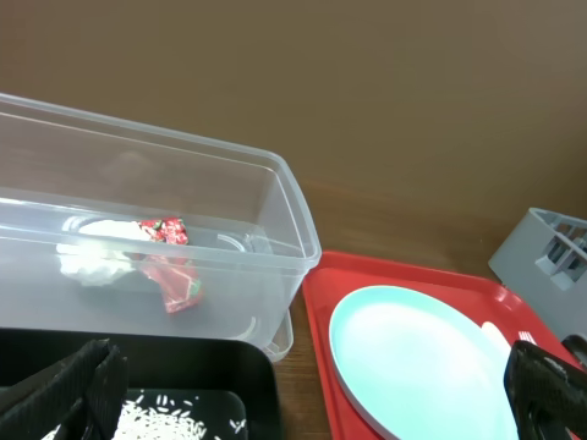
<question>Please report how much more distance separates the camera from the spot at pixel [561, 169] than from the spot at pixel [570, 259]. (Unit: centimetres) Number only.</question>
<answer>24.3</answer>
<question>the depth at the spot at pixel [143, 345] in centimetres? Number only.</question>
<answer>25.1</answer>
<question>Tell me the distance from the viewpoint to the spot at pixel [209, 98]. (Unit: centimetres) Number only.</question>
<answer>55.3</answer>
